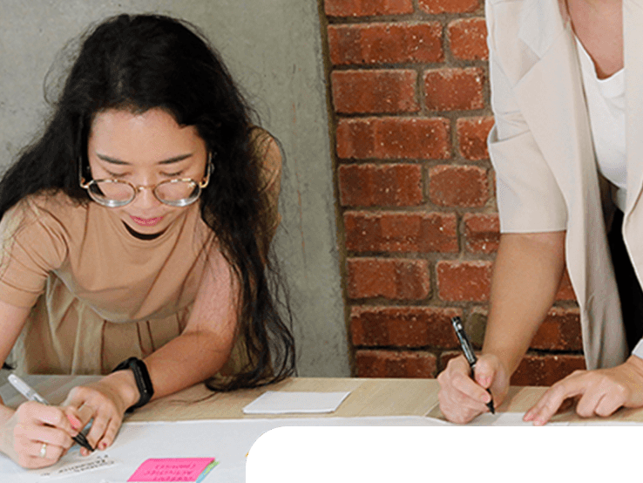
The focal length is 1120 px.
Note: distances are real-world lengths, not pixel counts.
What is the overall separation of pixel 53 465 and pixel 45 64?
122 centimetres

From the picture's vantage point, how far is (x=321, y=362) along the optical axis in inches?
92.4

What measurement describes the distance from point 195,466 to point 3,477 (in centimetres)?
23

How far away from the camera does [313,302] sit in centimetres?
232

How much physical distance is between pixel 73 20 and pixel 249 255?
0.92m

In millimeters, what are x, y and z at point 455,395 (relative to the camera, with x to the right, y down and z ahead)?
(159, 182, 1336)

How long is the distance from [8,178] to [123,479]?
1.84 ft

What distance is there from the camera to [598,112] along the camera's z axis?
1.46 m

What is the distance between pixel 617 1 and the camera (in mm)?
1424

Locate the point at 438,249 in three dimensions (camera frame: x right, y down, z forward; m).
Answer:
(0.23, 0.02, 2.24)

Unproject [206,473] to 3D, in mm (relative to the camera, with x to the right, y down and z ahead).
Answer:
(-127, 258, 1262)

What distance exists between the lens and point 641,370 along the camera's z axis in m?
1.31

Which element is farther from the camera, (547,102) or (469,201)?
(469,201)

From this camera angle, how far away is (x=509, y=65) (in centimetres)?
147

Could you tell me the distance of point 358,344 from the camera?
91.8 inches

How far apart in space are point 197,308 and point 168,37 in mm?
395

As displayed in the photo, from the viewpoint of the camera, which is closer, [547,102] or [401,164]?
[547,102]

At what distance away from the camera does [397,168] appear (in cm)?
221

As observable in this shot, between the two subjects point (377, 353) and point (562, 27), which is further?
point (377, 353)

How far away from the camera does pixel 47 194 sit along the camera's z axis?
62.1 inches

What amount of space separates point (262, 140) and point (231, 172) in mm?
85
